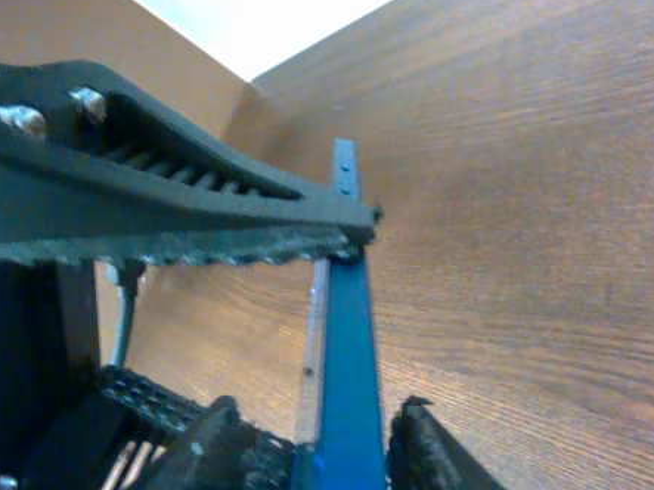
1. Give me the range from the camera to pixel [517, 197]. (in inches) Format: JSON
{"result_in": 12.4}
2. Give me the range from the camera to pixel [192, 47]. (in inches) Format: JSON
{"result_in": 34.2}
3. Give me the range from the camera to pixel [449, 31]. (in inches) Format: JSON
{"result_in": 18.6}
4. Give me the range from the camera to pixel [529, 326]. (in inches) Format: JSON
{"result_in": 10.5}
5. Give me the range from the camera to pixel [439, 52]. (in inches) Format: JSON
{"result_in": 18.4}
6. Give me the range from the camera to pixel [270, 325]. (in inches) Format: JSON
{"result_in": 18.4}
